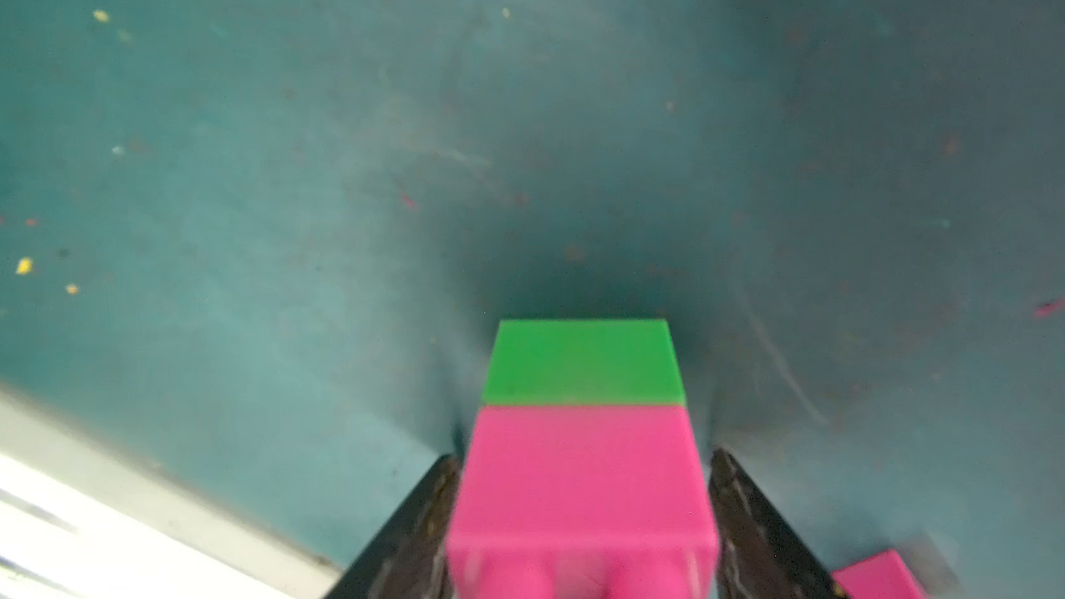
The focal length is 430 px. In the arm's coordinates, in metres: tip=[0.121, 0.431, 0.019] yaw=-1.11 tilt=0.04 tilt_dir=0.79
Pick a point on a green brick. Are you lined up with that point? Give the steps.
Green brick: at (581, 364)
Going straight down, the gripper lands at: (586, 465)
Offset right in the picture ≈ -0.002 m
Offset up in the picture ≈ 0.038 m
Picture right, in the arm's axes = (cos(yaw), sin(yaw)) = (cos(-1.11), sin(-1.11)) = (0.445, -0.896)
Picture up, in the arm's axes = (-sin(yaw), cos(yaw)) = (0.896, 0.445)
Move = offset right × picture right + offset up × picture up = -0.002 × (0.445, -0.896) + 0.038 × (0.896, 0.445) = (0.033, 0.019) m
Goal = tip + move = (0.121, 0.431) + (0.033, 0.019) = (0.154, 0.450) m
Length of the move = √(0.033² + 0.019²) = 0.038 m
Lined up (within 0.02 m)? 0.038 ≥ 0.02, so no
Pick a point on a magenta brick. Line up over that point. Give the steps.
Magenta brick: at (581, 492)
Going straight down, the gripper lands at: (586, 465)
Offset right in the picture ≈ -0.002 m
Offset up in the picture ≈ 0.034 m, after correcting for the viewing angle (in raw pixels, the point is below the landing spot)
Picture right, in the arm's axes = (cos(yaw), sin(yaw)) = (cos(-1.11), sin(-1.11)) = (0.445, -0.896)
Picture up, in the arm's axes = (-sin(yaw), cos(yaw)) = (0.896, 0.445)
Move = offset right × picture right + offset up × picture up = -0.002 × (0.445, -0.896) + 0.034 × (0.896, 0.445) = (0.030, 0.017) m
Goal = tip + move = (0.121, 0.431) + (0.030, 0.017) = (0.151, 0.448) m
Length of the move = √(0.030² + 0.017²) = 0.034 m
Lined up already (within 0.02 m)? 0.034 ≥ 0.02, so no
